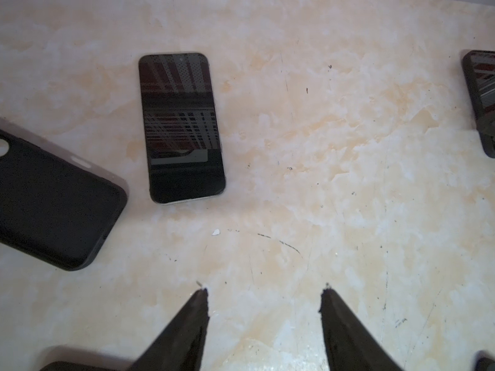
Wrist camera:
With x increasing rightward, is the step dx from the empty black case seen at x=37, y=192 to the image centre positive? Format: JSON
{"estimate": "yes"}
Would turning the camera right swing it away from or toward the empty black case seen at x=37, y=192? Format: JSON
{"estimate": "away from"}
